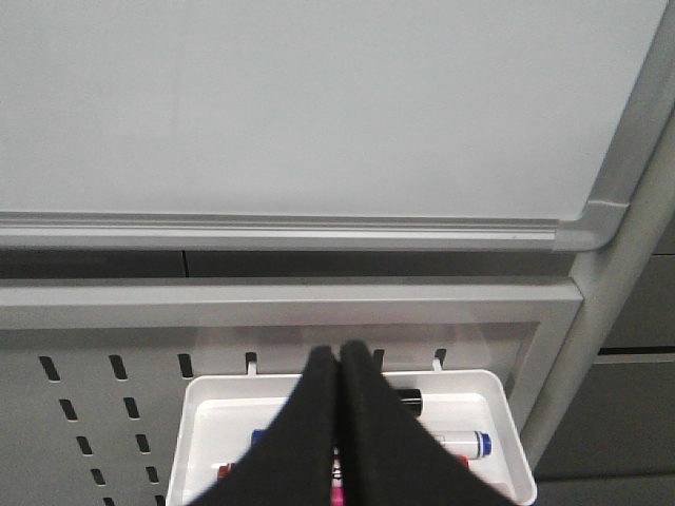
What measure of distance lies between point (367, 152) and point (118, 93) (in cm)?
11.3

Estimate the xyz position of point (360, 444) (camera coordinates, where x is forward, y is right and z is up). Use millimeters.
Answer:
(75, 3, -29)

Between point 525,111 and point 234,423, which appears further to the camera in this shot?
point 234,423

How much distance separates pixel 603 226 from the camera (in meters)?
0.267

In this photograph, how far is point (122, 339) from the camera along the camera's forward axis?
0.303m

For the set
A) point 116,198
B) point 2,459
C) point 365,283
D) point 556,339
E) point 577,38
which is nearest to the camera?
point 577,38

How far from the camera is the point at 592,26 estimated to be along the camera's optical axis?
222mm

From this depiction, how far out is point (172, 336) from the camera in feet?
1.003

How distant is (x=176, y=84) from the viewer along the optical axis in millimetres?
223

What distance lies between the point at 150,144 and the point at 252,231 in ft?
0.200

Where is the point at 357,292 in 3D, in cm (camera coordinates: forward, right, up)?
(28.6, 0.9, -2.8)

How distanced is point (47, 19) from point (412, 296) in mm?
211

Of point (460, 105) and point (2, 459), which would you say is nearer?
point (460, 105)

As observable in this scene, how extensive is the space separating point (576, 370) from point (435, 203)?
6.03 inches

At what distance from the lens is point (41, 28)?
20.5 centimetres

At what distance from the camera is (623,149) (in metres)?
0.255

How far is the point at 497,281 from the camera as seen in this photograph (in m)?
0.303

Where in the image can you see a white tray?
(205,407)
